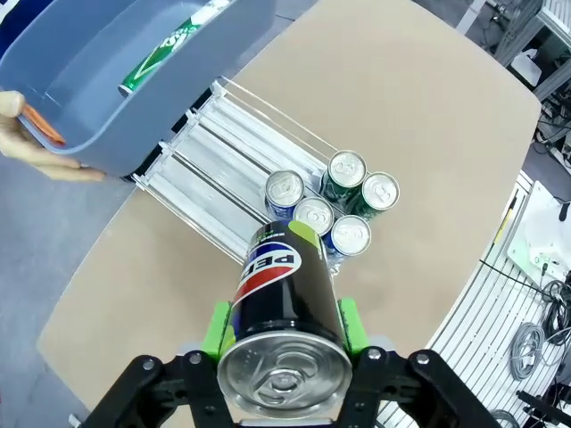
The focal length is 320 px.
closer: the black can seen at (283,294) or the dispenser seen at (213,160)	black can
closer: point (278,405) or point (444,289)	point (278,405)
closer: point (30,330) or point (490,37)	point (30,330)
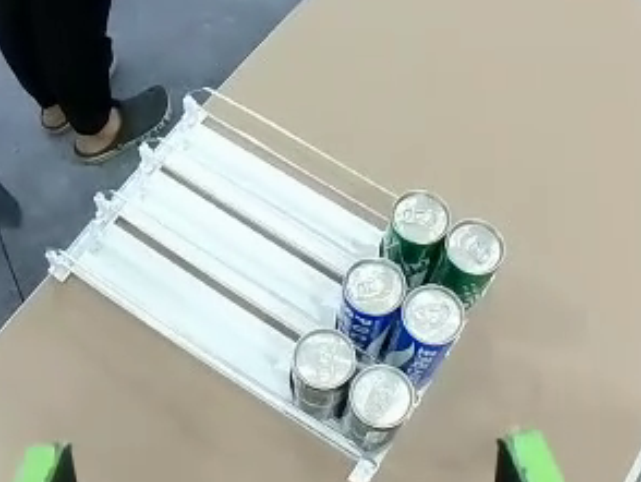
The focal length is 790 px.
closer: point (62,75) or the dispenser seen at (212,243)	dispenser seen at (212,243)
